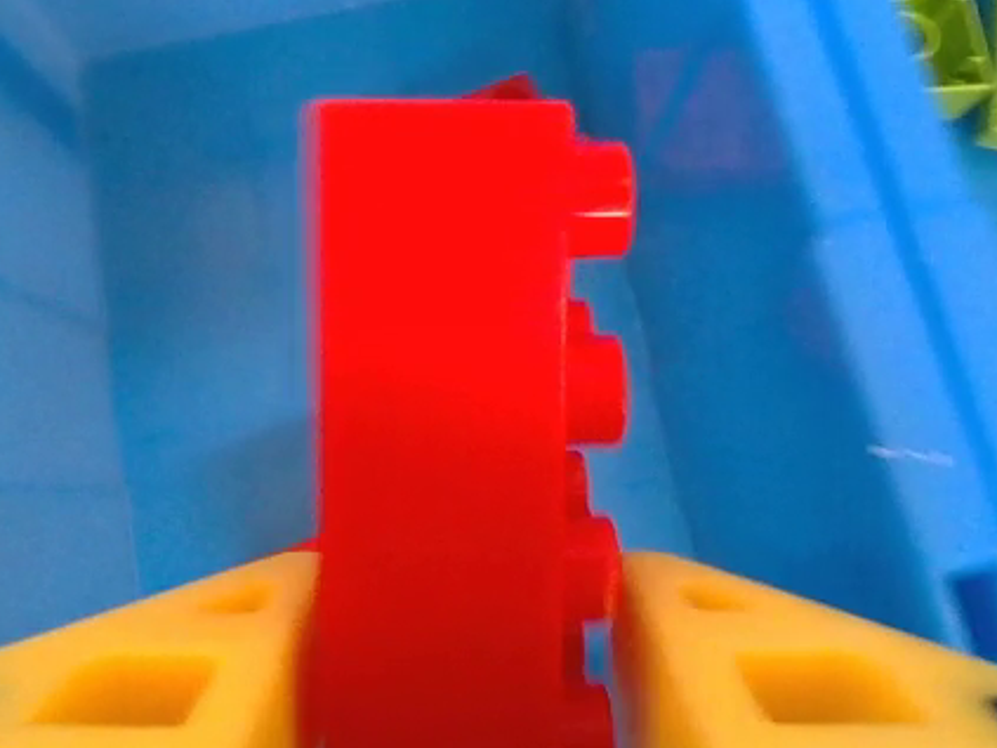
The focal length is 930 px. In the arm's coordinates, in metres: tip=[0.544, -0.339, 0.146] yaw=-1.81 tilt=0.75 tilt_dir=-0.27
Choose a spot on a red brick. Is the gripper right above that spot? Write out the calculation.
Red brick: pixel (437, 369)
Where the gripper would land: (471, 595)
Error right in the image ≈ -0.003 m
Error up in the image ≈ 0.019 m
Image right, in the arm's axes = (cos(yaw), sin(yaw)) = (cos(-1.81), sin(-1.81)) = (-0.237, -0.972)
Image up, in the arm's axes = (-sin(yaw), cos(yaw)) = (0.972, -0.237)
Move = error right × image right + error up × image up = -0.003 × (-0.237, -0.972) + 0.019 × (0.972, -0.237) = (0.019, -0.002) m
Target = tip + move = (0.544, -0.339) + (0.019, -0.002) = (0.563, -0.341) m
Length of the move = √(0.019² + (-0.002)²) = 0.019 m
Lined up (within 0.02 m)? 0.019 < 0.02, so yes
